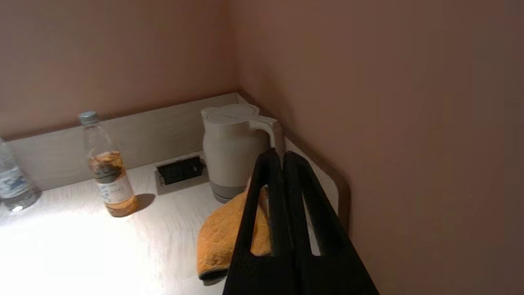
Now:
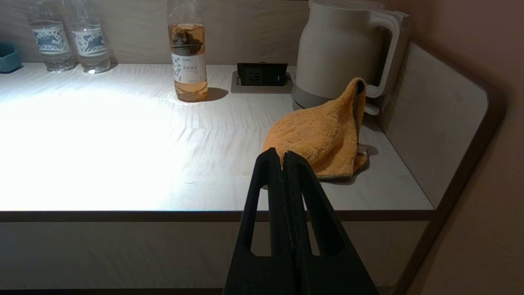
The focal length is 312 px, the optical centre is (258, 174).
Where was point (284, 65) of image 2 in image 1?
[196, 157]
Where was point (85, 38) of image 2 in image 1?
[6, 182]
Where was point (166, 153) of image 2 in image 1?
[116, 277]
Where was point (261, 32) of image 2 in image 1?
[170, 132]
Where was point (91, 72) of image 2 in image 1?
[17, 209]
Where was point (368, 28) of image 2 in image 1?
[251, 131]
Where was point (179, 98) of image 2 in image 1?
[113, 215]
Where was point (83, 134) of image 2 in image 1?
[31, 283]
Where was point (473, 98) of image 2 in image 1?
[329, 184]
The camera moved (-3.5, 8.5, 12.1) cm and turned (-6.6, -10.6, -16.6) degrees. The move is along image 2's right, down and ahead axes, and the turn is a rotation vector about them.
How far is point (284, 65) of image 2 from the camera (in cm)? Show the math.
Match in image 1: (196, 157)
Lens distortion: small
With the camera's turn undone = (196, 157) rotated by (6.6, 10.6, 16.6) degrees = (266, 113)
Shift in y = 113 − 65 = 48 px
Pixels from centre = 113 − 174 = -61 px
Depth = (focal length × move down − pixels from centre × move ahead) / shift = (312 × 8.5 − (-61) × 12.1) / 48 = (2652 − (-738.1)) / 48 = 3390.1 / 48 = 70.6 cm
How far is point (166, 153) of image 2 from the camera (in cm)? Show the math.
Match in image 1: (116, 277)
Lens distortion: small
With the camera's turn undone = (116, 277) rotated by (6.6, 10.6, 16.6) degrees = (167, 201)
Shift in y = 201 − 153 = 48 px
Pixels from centre = 201 − 174 = 27 px
Depth = (focal length × move down − pixels from centre × move ahead) / shift = (312 × 8.5 − 27 × 12.1) / 48 = (2652 − 326.7) / 48 = 2325.3 / 48 = 48.4 cm
